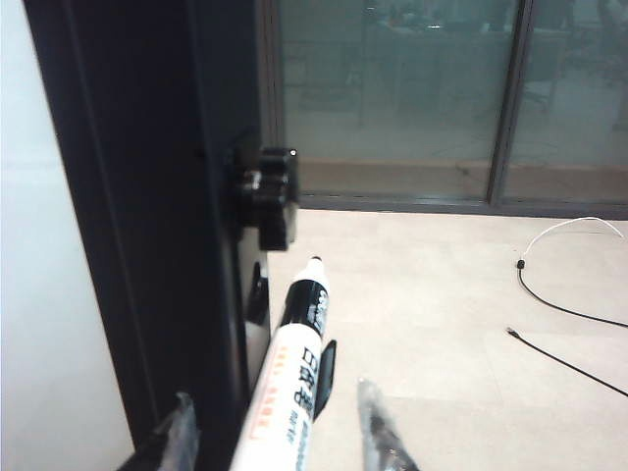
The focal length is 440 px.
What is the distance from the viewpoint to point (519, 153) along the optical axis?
2.088 meters

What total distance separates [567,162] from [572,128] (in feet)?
0.521

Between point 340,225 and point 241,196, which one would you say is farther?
point 340,225

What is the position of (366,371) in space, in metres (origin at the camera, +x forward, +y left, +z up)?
(1.271, -0.133, -0.391)

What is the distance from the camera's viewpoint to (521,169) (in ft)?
6.952

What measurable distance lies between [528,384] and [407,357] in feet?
1.080

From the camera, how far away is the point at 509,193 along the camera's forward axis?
2.174 m

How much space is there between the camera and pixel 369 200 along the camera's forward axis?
7.157 feet

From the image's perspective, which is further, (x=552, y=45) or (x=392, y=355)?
(x=552, y=45)

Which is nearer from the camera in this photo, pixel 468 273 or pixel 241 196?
pixel 241 196

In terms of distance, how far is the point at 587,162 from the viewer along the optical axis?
2072 millimetres

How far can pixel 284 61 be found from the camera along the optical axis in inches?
76.91

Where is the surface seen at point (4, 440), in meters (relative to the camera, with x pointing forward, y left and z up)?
(0.533, 0.380, -0.248)

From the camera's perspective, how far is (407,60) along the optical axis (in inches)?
75.83

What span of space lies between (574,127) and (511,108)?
0.307 metres

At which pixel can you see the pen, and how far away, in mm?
(290,392), 105 mm

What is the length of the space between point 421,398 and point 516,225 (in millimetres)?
1275

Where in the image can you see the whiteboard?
(49, 294)

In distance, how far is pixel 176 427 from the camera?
86mm
